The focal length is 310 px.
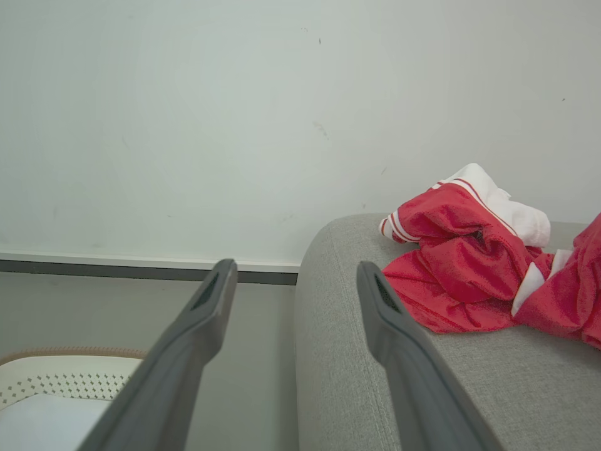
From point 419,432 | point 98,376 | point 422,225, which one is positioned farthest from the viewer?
point 98,376

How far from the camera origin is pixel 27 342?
2.007 feet

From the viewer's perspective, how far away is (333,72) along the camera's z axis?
0.635 metres

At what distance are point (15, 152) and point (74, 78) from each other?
0.234 m

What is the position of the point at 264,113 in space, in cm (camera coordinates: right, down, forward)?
(-7.8, -23.7, 66.4)

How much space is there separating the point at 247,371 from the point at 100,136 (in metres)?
0.598

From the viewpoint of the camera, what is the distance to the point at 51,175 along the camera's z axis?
699 millimetres

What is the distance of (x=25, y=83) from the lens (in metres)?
0.615

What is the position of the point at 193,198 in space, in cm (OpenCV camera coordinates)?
(-26.0, -6.4, 74.2)

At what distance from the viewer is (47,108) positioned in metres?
0.638

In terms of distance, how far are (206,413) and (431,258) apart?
0.481 m

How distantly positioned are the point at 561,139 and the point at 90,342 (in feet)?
3.816

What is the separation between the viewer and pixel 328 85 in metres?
0.646

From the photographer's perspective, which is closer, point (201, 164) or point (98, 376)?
point (98, 376)

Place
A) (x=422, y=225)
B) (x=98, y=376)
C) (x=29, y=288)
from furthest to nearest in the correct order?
(x=29, y=288)
(x=98, y=376)
(x=422, y=225)

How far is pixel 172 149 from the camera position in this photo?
0.689m

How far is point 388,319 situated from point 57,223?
925 millimetres

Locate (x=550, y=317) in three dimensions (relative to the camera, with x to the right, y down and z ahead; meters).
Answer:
(0.203, 0.075, 0.236)

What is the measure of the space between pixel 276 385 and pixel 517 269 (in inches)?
19.27

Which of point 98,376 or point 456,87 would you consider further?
point 456,87

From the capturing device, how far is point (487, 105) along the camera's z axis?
67.0cm

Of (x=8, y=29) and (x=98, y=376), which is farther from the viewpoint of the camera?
(x=8, y=29)

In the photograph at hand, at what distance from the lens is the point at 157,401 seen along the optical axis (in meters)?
0.058
